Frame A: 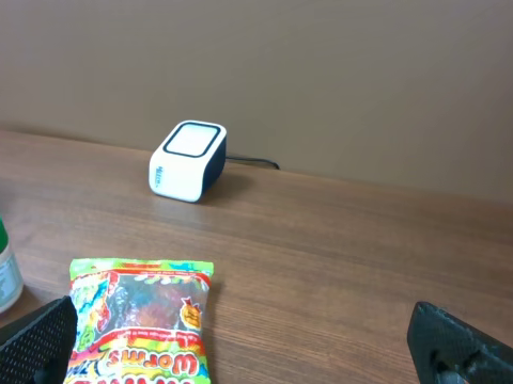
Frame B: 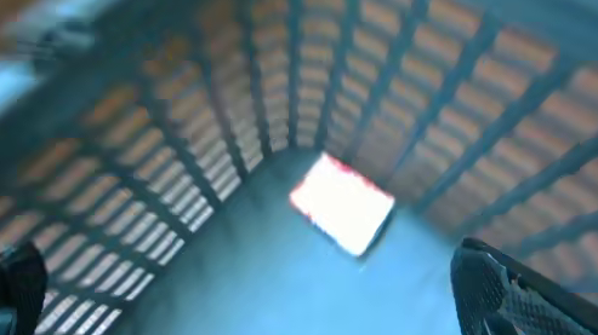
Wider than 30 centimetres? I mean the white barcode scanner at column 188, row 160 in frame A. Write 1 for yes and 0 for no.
0
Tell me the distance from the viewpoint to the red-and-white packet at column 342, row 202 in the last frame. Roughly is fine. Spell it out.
Thirty-four centimetres.
